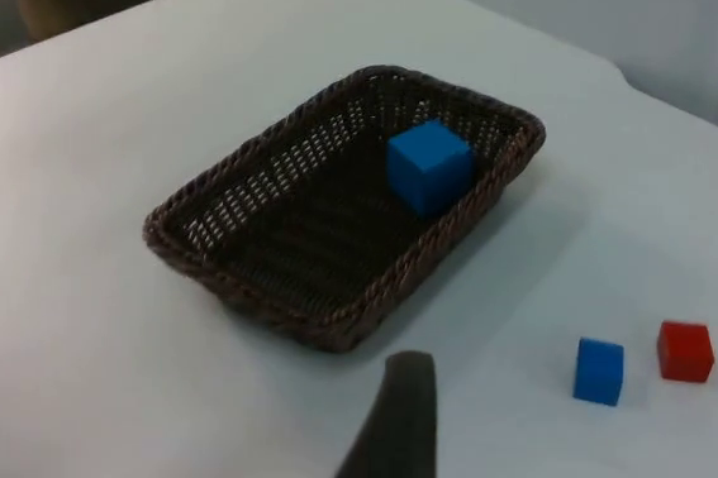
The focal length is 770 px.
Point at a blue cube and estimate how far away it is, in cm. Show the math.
Location: (431, 165)
Edge pixels: (399, 194), (457, 136)
Span in the image = sqrt((457 - 399)**2 + (194 - 136)**2) = 82 px
Physical span ~ 6.7 cm
Distance = focal length * physical span / span in the image = 770 * 6.7 / 82 = 62.9 cm
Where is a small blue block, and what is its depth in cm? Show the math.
Location: (600, 361)
Edge pixels: (595, 400), (603, 342)
Span in the image = sqrt((603 - 595)**2 + (400 - 342)**2) = 59 px
Physical span ~ 3.8 cm
Distance = focal length * physical span / span in the image = 770 * 3.8 / 59 = 49.6 cm
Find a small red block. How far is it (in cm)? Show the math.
Location: (684, 344)
Edge pixels: (683, 381), (688, 324)
Span in the image = sqrt((688 - 683)**2 + (381 - 324)**2) = 57 px
Physical span ~ 3.8 cm
Distance = focal length * physical span / span in the image = 770 * 3.8 / 57 = 51.3 cm
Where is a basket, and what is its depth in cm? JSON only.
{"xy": [293, 230], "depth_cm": 62.3}
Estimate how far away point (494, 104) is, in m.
0.654
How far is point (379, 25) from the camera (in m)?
0.900
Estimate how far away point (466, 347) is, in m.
0.546
